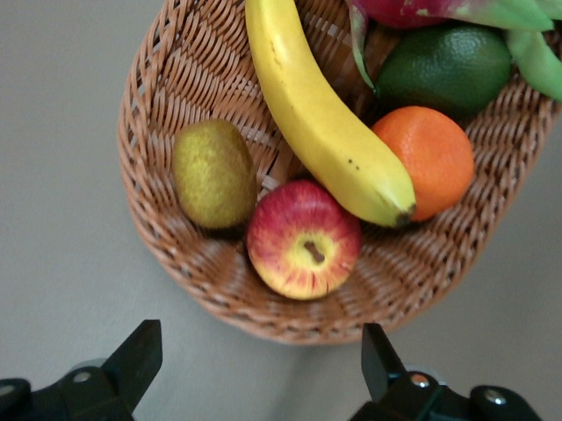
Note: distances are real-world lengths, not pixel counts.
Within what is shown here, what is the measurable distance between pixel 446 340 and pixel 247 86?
0.844ft

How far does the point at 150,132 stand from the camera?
0.21 meters

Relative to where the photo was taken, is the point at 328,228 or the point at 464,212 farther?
the point at 464,212

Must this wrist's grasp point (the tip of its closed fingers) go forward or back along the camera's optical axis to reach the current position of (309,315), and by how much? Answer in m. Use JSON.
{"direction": "forward", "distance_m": 0.047}

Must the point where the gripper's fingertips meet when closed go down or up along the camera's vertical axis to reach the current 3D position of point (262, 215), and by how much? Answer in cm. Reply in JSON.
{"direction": "up", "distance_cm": 6.2}

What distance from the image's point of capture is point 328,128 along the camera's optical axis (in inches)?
7.46

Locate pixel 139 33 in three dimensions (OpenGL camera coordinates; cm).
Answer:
(-11.1, 13.9, -25.9)

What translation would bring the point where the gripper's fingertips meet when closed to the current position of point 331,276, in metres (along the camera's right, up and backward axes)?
(0.038, 0.026, -0.033)

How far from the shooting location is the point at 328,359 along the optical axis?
27.1 cm

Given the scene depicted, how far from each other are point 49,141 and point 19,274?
10.4 centimetres

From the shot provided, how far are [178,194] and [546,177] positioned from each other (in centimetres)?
29.4

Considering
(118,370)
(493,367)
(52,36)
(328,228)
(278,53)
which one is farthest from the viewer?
(493,367)

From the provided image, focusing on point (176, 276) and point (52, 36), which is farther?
point (52, 36)

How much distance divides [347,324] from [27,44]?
307mm

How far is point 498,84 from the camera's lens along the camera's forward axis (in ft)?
0.69

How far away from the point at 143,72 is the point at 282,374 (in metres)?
0.24

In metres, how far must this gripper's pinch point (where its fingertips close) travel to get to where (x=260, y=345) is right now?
0.11

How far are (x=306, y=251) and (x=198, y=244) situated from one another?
0.07 meters

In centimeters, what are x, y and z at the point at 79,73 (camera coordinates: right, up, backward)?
(-15.6, 10.8, -25.7)

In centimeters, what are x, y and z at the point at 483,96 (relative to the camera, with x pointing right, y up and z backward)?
(12.5, 7.4, -21.0)

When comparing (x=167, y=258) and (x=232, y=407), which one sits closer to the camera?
(x=167, y=258)

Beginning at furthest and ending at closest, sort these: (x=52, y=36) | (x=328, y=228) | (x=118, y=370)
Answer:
1. (x=52, y=36)
2. (x=328, y=228)
3. (x=118, y=370)

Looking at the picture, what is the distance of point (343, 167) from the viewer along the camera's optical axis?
17.6cm

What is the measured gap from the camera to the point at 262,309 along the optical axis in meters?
0.20

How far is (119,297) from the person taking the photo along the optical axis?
10.25 inches

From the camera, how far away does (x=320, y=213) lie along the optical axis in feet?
0.62

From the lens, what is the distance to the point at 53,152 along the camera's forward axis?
0.841 ft
